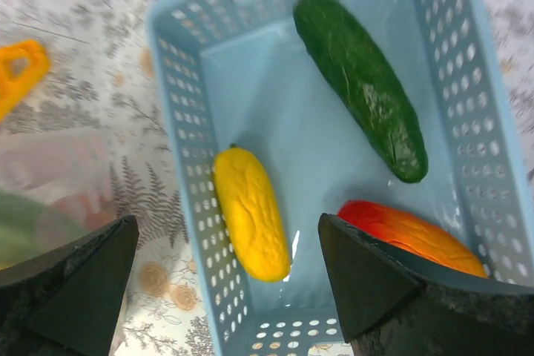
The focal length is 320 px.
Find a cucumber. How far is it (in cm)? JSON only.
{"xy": [343, 50], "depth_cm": 23.8}
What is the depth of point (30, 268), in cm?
8.4
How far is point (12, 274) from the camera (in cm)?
8.0
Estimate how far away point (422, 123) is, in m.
0.26
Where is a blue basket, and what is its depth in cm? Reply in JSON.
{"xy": [248, 96], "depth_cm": 30.7}
